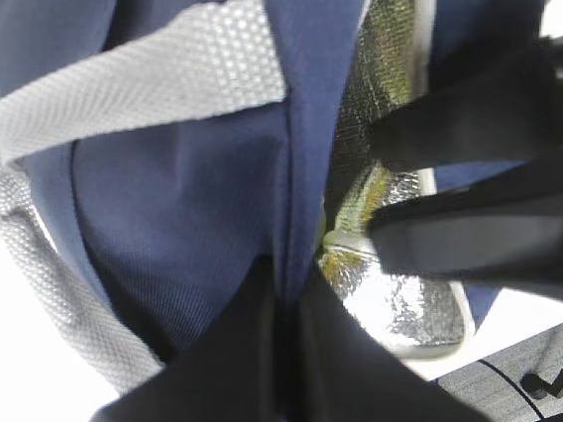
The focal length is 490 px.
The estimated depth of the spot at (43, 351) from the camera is 13.8 in.
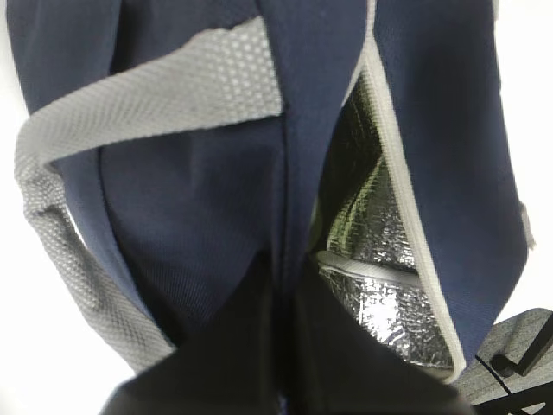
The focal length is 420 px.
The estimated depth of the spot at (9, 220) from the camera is 12.7 in.
